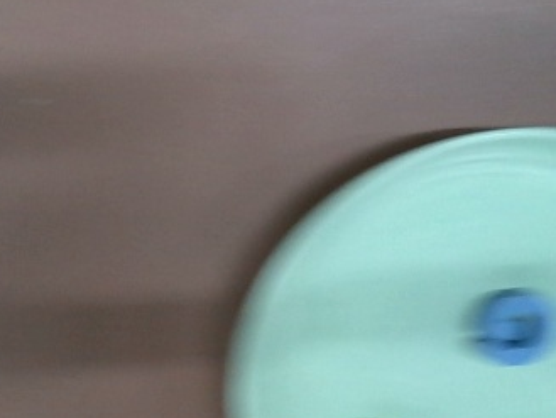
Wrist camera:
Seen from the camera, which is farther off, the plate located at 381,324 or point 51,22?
the plate located at 381,324
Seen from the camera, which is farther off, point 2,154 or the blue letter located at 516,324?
the blue letter located at 516,324
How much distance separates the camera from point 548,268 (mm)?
277 millimetres
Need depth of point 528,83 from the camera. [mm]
260 millimetres
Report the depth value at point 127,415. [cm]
27.6 centimetres
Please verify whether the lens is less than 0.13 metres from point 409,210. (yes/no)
no
